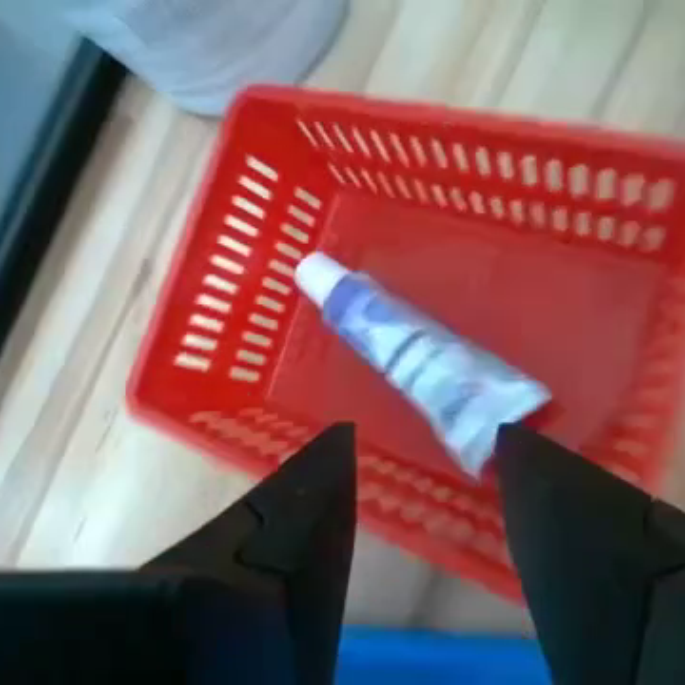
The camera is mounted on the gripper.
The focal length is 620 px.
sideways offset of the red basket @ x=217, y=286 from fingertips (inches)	2.5 to the left
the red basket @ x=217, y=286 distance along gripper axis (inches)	4.2
